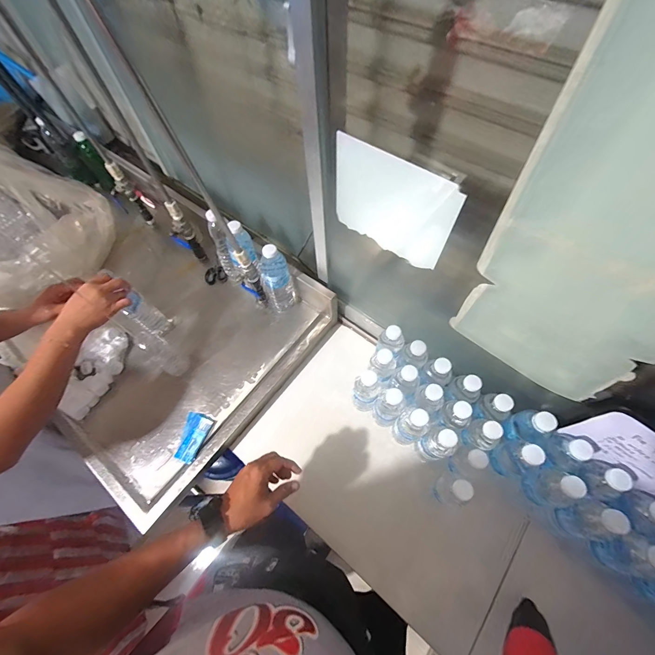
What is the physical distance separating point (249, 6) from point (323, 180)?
50.8 centimetres

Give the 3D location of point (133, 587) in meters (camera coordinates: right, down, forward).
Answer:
(-0.243, 0.326, 0.392)

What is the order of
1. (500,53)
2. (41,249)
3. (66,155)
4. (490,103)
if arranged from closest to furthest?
(500,53), (490,103), (41,249), (66,155)

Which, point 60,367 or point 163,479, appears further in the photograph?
point 163,479

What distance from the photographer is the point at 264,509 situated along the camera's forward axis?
0.508m

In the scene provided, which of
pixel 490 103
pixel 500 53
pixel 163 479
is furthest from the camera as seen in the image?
pixel 163 479

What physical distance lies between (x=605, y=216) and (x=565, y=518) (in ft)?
1.676

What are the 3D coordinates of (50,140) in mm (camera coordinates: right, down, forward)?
(-876, -592, 991)

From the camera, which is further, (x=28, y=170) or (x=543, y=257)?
(x=28, y=170)

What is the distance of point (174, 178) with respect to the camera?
1.048 meters

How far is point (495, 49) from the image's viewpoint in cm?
50.1

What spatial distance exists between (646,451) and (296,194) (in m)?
0.778

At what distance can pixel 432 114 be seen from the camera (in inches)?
23.91

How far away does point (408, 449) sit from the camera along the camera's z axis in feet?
2.363

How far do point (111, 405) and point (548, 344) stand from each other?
3.068 feet

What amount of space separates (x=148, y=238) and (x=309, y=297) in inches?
25.74

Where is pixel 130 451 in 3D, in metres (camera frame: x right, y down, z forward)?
(-0.447, 0.280, 0.710)

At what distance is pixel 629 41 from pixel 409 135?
0.480m

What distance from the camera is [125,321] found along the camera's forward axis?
82.6 cm

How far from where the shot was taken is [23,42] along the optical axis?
1.076 m

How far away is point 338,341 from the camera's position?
855 millimetres

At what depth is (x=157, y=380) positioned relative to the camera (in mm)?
778

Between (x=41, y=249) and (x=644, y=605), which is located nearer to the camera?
(x=644, y=605)
